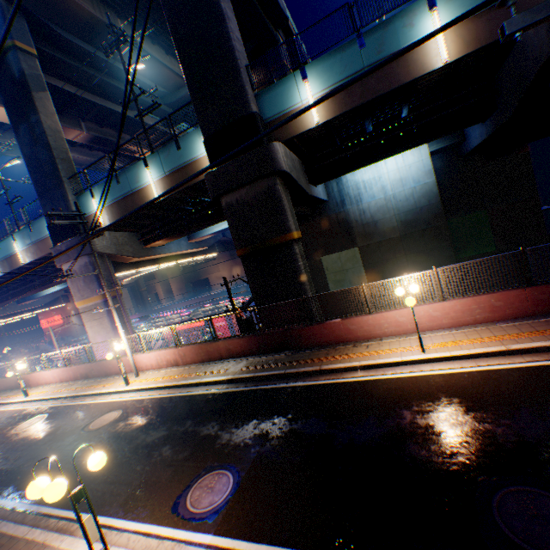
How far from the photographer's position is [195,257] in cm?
2955

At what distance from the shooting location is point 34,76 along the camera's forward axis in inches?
711

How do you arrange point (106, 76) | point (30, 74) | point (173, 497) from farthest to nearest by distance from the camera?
point (106, 76), point (30, 74), point (173, 497)

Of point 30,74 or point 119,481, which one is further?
point 30,74

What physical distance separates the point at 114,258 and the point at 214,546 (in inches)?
772

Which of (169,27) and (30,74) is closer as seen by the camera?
(169,27)

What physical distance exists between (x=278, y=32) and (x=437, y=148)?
65.4 ft

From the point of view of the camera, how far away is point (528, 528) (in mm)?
3799

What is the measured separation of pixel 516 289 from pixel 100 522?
43.0ft

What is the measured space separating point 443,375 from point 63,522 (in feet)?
33.6

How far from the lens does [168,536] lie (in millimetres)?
5309

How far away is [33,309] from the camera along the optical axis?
42094 mm

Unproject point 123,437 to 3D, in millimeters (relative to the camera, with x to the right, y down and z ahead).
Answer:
(-5287, 5677, 9586)

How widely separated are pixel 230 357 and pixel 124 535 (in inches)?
320

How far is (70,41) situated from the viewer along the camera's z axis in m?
20.5

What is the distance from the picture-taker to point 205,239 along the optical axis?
29.4 m

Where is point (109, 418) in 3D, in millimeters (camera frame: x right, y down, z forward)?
(-6904, 6007, 11477)

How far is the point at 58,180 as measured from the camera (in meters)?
18.1

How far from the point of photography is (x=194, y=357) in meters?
14.5

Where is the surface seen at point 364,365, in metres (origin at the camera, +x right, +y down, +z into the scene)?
(3.01, 3.03, 9.20)

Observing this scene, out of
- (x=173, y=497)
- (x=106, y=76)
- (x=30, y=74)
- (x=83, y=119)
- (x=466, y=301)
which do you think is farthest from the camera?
(x=83, y=119)

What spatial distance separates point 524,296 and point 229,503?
10.4 m

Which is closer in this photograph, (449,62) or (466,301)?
(466,301)
